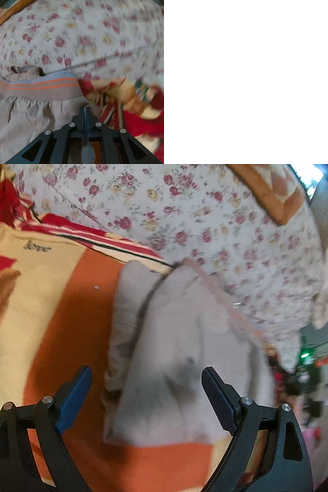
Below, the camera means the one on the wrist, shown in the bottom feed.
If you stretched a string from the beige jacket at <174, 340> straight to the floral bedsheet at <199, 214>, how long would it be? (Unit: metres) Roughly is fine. 0.27
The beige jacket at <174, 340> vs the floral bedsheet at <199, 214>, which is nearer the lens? beige jacket
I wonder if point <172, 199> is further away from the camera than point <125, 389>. yes
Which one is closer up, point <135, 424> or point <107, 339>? point <135, 424>
